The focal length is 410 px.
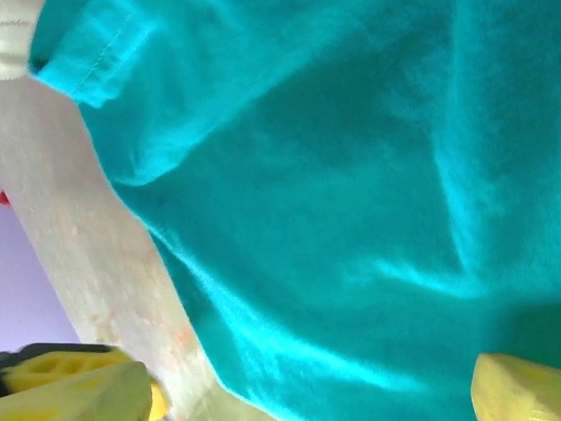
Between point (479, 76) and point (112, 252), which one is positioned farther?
point (112, 252)

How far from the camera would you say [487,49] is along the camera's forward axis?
70 mm

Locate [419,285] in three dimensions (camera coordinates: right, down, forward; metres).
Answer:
(0.034, 0.018, 0.098)

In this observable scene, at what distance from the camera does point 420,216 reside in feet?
0.304

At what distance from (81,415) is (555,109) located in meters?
0.096

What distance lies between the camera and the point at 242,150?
0.132 meters

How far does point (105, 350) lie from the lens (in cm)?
18.6

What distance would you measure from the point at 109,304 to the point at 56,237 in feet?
0.389

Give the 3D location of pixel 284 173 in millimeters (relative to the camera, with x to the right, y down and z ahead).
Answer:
(1, -11, 121)

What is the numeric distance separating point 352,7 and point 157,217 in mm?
127

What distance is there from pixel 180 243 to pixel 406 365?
10.4cm

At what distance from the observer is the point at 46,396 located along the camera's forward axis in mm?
76

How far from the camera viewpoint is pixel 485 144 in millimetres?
76

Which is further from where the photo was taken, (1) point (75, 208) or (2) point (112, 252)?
(1) point (75, 208)

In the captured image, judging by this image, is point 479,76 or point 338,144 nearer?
point 479,76

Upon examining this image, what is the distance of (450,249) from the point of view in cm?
8.8

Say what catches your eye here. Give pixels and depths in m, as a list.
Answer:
- teal t-shirt (364, 173): 0.102 m
- stitched sleeve hem (80, 65): 0.160 m

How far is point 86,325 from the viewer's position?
1.810ft
